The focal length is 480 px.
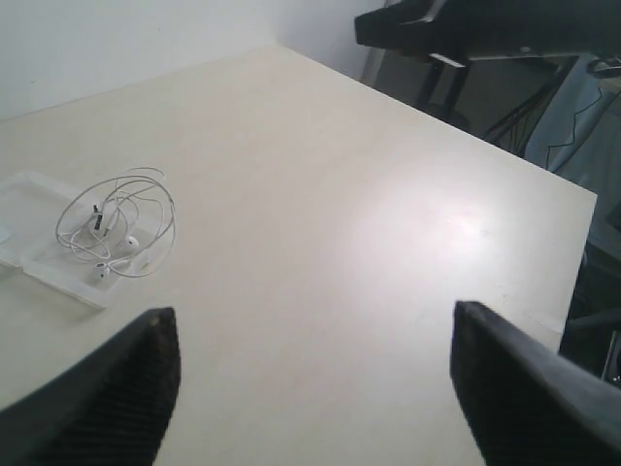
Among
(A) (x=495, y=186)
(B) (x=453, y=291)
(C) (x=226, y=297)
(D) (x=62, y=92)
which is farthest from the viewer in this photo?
(A) (x=495, y=186)

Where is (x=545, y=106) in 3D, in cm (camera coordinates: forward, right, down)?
(222.8, 109.6, -48.5)

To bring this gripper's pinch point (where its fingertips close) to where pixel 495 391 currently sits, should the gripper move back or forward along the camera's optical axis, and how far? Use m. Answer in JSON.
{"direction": "back", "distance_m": 0.024}

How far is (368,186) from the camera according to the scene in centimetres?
68.2

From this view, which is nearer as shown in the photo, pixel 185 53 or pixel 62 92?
pixel 62 92

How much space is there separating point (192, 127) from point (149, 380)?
632 millimetres

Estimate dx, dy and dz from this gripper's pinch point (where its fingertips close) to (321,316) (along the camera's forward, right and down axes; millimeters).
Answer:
(360, 11, 74)

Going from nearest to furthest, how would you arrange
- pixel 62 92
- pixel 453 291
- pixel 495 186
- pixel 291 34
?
pixel 453 291
pixel 62 92
pixel 495 186
pixel 291 34

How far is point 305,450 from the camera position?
14.71 inches

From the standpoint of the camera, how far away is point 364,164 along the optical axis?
726 mm

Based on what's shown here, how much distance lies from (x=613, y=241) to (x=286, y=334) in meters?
1.848

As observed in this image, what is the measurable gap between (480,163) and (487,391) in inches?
30.23

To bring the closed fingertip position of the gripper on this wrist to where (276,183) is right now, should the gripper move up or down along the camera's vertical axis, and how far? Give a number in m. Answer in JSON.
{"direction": "up", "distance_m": 0.070}

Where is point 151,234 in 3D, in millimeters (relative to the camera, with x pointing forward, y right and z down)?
(514, -168, 25)

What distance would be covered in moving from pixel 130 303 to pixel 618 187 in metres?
1.807

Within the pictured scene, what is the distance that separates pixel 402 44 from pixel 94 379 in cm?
25.2

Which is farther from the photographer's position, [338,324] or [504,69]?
[504,69]

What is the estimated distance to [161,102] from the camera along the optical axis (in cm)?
73.4

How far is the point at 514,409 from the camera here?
0.289ft

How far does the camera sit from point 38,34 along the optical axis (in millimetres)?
590

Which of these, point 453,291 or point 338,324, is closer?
point 338,324

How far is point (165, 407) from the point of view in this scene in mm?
110

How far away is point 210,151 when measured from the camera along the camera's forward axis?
659 mm

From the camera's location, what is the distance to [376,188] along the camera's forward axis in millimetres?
682

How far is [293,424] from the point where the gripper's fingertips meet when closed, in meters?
0.303

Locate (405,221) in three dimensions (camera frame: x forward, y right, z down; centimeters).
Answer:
(63.5, 12.8, 1.4)

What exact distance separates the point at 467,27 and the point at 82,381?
9.88 inches
